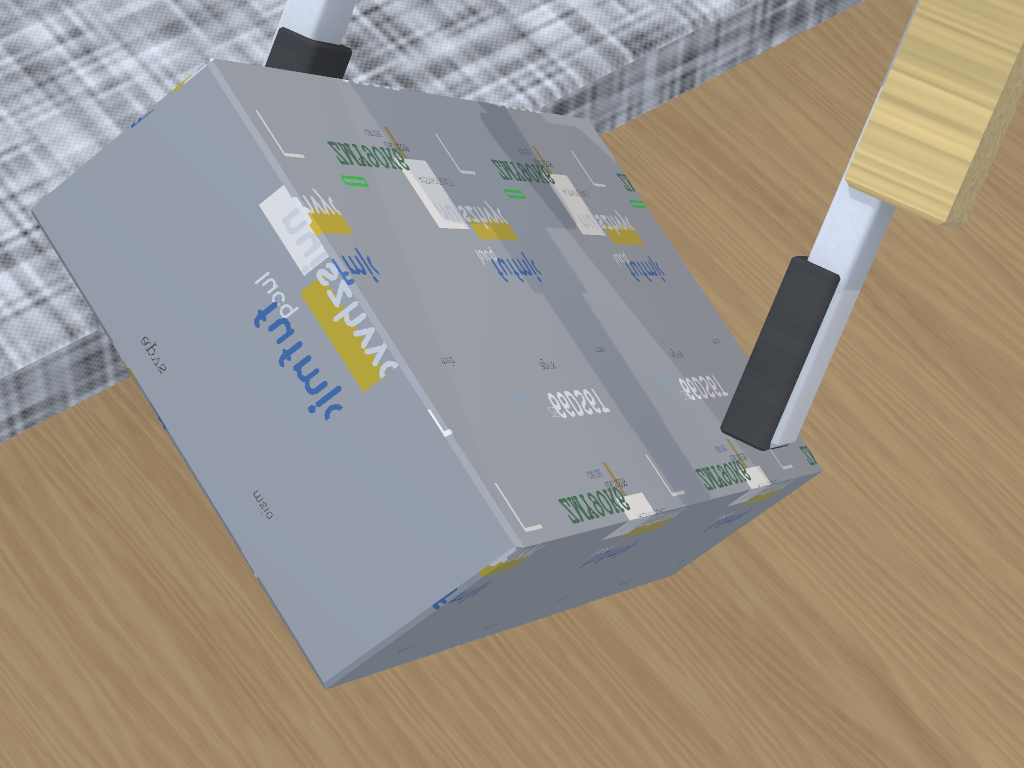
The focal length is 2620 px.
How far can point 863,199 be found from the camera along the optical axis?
41.4cm

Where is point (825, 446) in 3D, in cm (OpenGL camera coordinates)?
(17.7, -3.5, -148.4)

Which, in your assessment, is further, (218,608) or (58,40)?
(218,608)

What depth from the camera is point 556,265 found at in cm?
44.7

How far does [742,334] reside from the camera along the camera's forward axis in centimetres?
153.7

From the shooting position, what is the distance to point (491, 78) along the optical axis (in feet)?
2.545

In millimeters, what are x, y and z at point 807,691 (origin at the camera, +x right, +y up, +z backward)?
(155, -161, -1377)

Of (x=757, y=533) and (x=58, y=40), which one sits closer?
(x=58, y=40)

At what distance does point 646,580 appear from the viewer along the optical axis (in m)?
0.497

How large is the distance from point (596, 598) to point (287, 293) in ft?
0.406

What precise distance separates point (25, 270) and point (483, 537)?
0.387 m

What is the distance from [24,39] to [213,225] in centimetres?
42.7

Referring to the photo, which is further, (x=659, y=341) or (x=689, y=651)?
(x=689, y=651)

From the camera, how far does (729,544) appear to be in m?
1.438

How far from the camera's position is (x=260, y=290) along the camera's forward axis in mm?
373

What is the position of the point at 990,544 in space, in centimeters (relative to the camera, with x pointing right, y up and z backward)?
(26.3, -8.8, -144.2)

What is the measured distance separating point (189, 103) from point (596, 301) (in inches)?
4.00

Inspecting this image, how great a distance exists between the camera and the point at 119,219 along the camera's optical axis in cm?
38.1

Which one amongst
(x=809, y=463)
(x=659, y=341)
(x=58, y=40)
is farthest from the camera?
(x=58, y=40)

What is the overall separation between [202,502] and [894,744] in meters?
0.399

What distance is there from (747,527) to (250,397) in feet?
3.568

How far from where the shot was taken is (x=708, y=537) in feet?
1.614

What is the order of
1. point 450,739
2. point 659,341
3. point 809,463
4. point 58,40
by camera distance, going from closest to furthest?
point 659,341 < point 809,463 < point 58,40 < point 450,739
